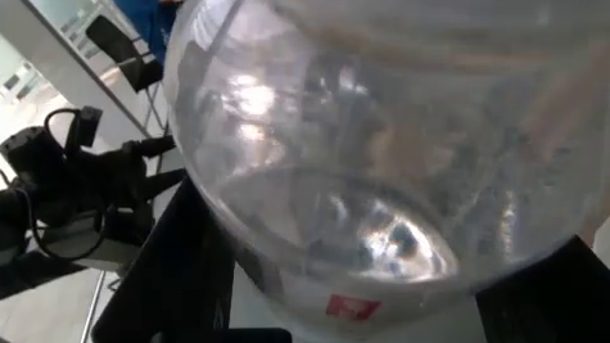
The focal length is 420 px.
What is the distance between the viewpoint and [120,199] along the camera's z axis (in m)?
0.581

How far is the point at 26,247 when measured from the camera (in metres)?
0.559

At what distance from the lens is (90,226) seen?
0.563 metres

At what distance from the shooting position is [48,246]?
55.4cm

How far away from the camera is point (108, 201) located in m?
0.574

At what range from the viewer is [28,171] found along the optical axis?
20.56 inches

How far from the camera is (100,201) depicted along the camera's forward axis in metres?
0.564

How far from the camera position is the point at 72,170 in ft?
1.783
